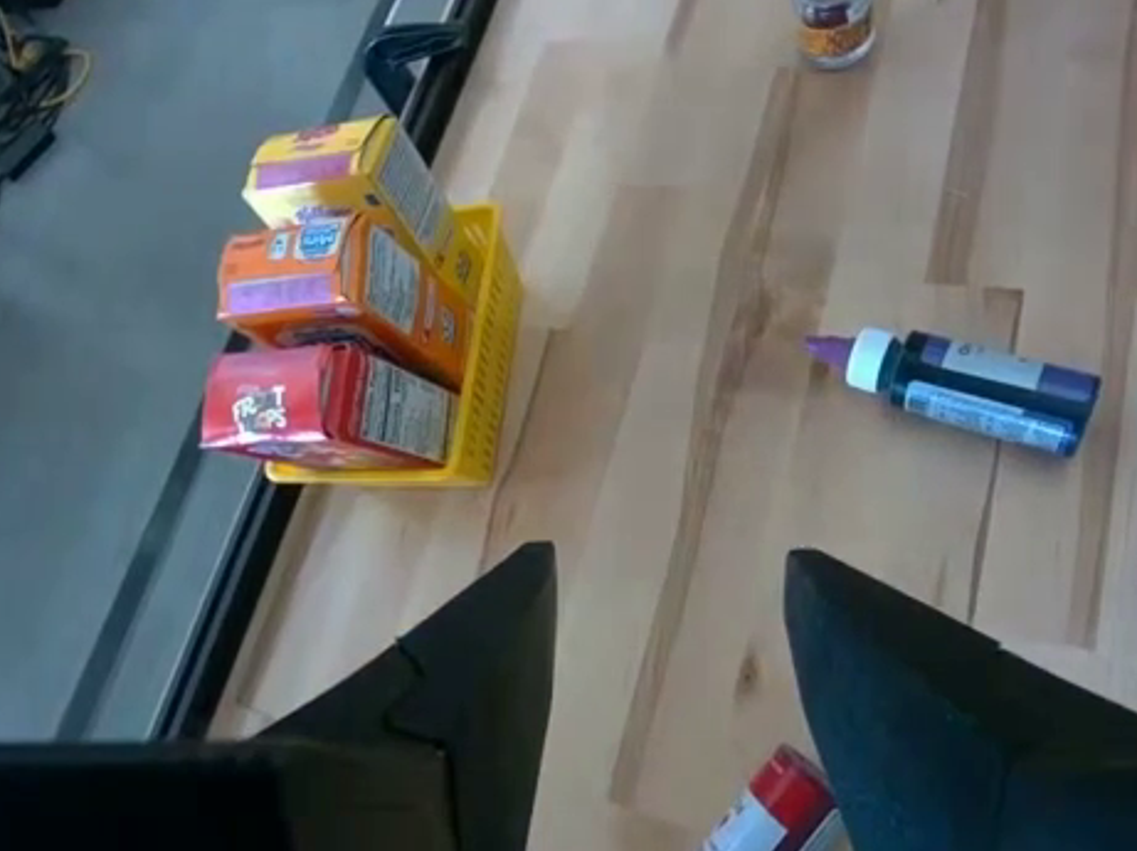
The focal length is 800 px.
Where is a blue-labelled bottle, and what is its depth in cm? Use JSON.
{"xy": [963, 383], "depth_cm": 32.5}
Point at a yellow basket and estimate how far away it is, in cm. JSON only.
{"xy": [474, 440], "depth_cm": 39.4}
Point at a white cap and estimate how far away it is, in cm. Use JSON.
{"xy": [869, 349], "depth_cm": 34.9}
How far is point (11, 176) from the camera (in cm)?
236.3
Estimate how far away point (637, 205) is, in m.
0.455
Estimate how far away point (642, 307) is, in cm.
43.0
